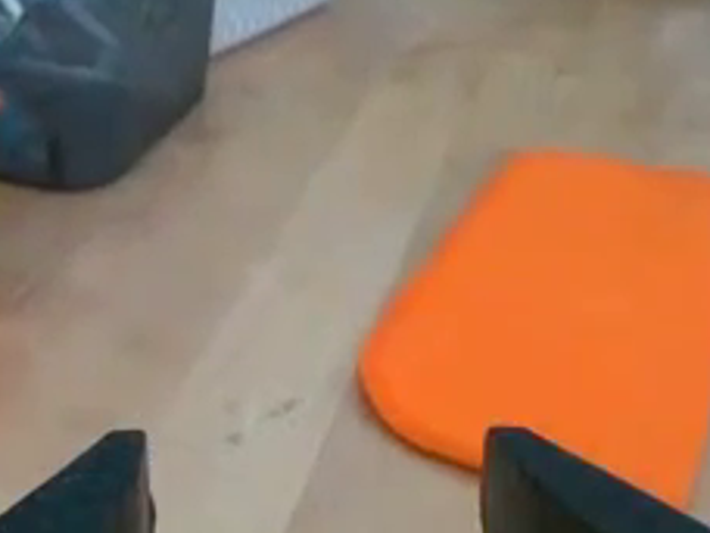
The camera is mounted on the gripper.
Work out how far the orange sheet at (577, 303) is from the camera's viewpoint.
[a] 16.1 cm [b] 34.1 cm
[b]
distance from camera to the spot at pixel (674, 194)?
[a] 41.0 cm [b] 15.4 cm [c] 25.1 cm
[a]
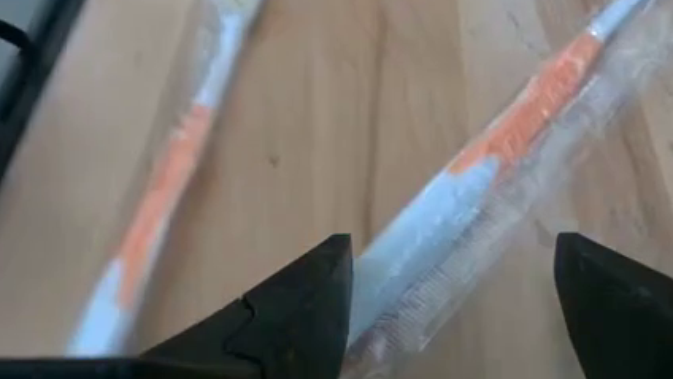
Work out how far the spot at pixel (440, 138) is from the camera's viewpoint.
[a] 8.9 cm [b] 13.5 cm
[b]
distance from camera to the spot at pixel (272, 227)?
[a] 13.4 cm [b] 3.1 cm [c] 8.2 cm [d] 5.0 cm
[a]
